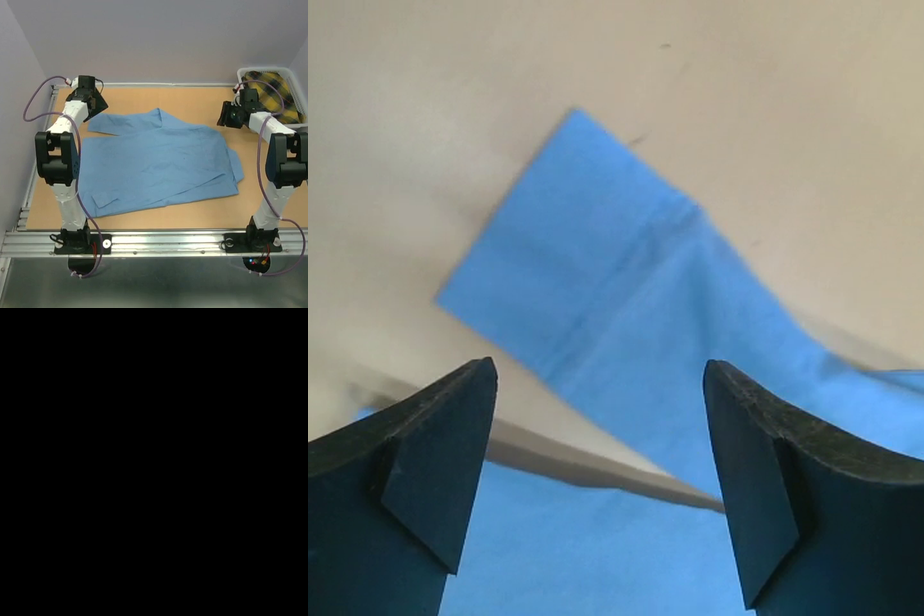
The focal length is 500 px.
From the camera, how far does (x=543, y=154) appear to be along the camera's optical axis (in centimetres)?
21.6

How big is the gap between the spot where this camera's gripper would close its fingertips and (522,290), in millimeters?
87

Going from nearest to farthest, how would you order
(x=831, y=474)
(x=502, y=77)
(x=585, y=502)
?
(x=831, y=474)
(x=502, y=77)
(x=585, y=502)

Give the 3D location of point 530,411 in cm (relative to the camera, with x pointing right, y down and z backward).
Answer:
(-4.1, 4.9, -23.8)

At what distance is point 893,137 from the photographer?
25.0 cm

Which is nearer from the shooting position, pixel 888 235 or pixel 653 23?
pixel 653 23

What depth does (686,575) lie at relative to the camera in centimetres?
26.3

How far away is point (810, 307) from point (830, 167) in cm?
7.0

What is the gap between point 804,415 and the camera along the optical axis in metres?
0.098

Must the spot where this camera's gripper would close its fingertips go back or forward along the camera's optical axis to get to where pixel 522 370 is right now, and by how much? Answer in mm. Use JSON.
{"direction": "forward", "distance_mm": 84}

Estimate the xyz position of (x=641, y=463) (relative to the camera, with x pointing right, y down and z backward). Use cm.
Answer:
(1.3, 7.9, -25.4)

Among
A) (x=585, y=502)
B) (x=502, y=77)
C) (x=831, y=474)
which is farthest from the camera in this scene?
(x=585, y=502)

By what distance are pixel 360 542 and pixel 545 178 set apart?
17.1 centimetres

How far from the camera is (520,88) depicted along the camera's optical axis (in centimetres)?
21.2

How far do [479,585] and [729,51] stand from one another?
281mm

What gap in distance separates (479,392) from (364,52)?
15.3 cm

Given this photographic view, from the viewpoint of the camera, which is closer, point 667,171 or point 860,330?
point 667,171

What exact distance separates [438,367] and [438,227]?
6.2cm

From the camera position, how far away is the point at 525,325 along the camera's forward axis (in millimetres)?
228

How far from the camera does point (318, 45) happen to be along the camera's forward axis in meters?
0.195

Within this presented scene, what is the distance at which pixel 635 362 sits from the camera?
24.0 centimetres

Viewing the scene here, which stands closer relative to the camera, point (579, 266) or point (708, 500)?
point (579, 266)

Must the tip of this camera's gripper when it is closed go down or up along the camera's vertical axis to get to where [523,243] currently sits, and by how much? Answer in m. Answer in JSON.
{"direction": "up", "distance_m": 0.047}

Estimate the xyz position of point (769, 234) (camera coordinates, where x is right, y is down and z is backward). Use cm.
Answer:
(7.5, -3.6, -24.5)

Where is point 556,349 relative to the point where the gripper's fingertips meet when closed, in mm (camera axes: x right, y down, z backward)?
(-22, 1, -83)

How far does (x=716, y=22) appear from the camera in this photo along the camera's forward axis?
0.731 feet

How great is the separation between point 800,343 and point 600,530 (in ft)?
0.452
